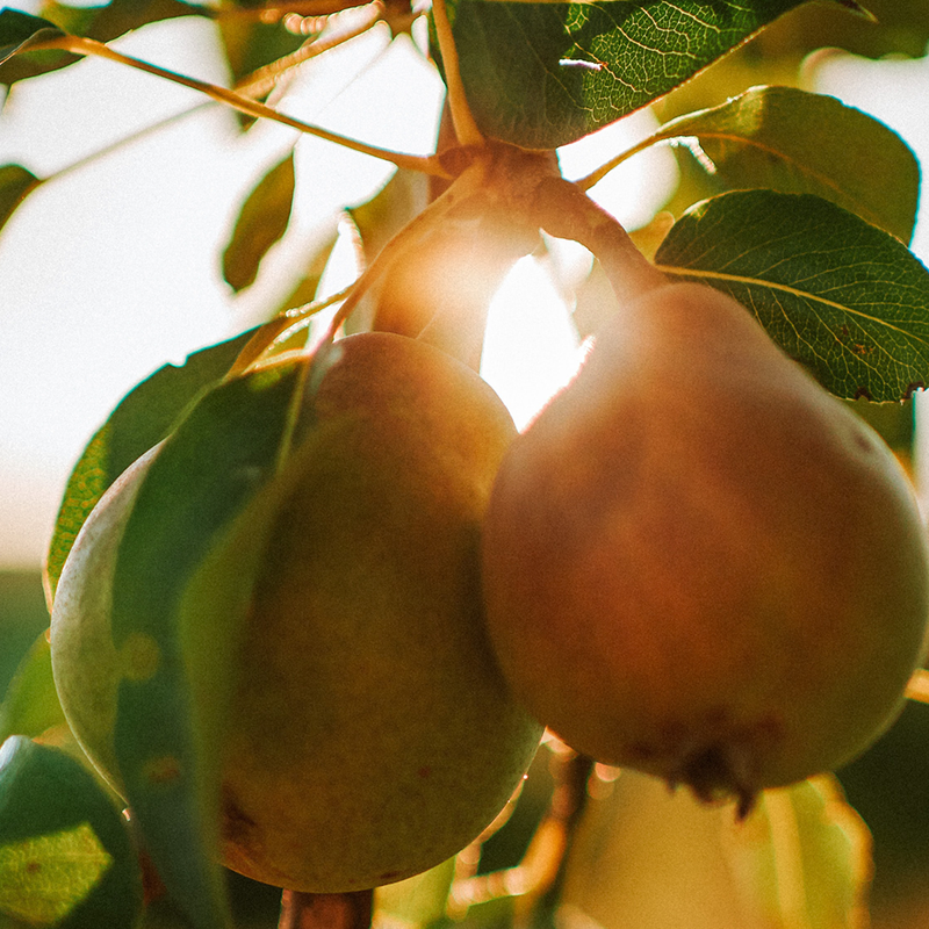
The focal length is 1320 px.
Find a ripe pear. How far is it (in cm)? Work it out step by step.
Location: (350, 635)
Opposite edges: (299, 886), (405, 338)
Span in pixels = sqrt((405 - 299)^2 + (886 - 338)^2) = 558 px
Physical span: about 7.9 cm
Depth = focal length * physical span / span in pixels = 1320 * 7.9 / 558 = 18.7 cm
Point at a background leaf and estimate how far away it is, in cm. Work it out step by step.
Location: (806, 152)
Opposite edges: (671, 120), (917, 185)
Span in pixels = sqrt((917 - 671)^2 + (185 - 120)^2) = 254 px
Physical span: about 4.7 cm
Depth = focal length * physical span / span in pixels = 1320 * 4.7 / 254 = 24.4 cm
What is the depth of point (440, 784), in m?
0.189
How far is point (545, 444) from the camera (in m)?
0.176
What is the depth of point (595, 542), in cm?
16.6
